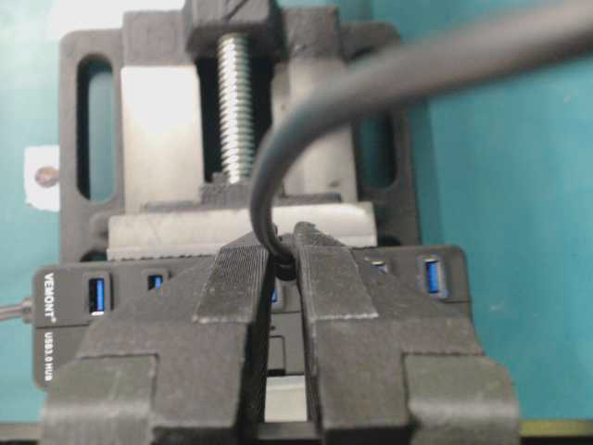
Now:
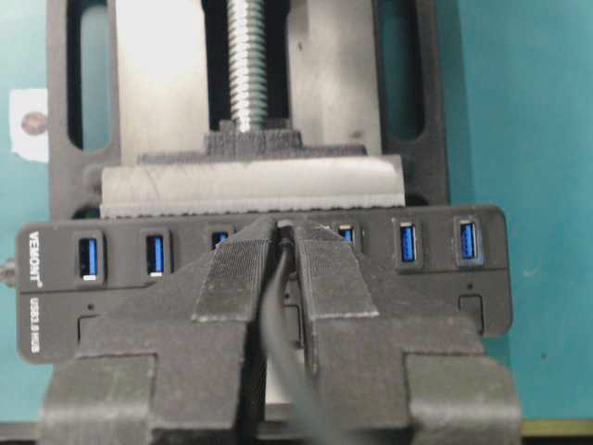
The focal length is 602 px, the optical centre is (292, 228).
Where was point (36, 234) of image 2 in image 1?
[51, 275]
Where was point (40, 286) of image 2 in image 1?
[53, 322]
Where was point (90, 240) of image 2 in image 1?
[98, 280]
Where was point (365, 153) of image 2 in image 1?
[341, 200]
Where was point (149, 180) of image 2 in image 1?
[151, 226]
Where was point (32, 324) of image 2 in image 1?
[47, 355]
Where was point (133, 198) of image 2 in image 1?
[137, 242]
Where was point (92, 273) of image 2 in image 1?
[100, 309]
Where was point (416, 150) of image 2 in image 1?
[387, 196]
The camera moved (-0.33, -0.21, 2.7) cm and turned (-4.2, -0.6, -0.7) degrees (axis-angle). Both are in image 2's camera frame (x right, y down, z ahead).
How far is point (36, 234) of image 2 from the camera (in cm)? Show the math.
In image 1: (51, 275)
Lens distortion: small
With the camera's turn undone = (51, 275) rotated by (4.2, 0.6, 0.7) degrees = (59, 228)
Shift in x = 59 − 36 = 23 px
Pixels from centre = 59 − 292 = -233 px
Depth = (focal length × move right − pixels from centre × move ahead) ÷ shift = (602 × (-0.33) − (-233) × 2.7) ÷ 23 = (-198.66 − (-629.1)) ÷ 23 = 430.44 ÷ 23 = 18.7 cm
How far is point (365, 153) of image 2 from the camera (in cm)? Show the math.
In image 1: (341, 200)
Lens distortion: small
With the camera's turn undone = (341, 200) rotated by (4.2, 0.6, 0.7) degrees = (348, 156)
Shift in x = 348 − 365 = -17 px
Pixels from centre = 348 − 292 = 56 px
Depth = (focal length × move right − pixels from centre × move ahead) ÷ shift = (602 × (-0.33) − 56 × 2.7) ÷ (-17) = (-198.66 − 151.2) ÷ (-17) = -349.86 ÷ (-17) = 20.6 cm
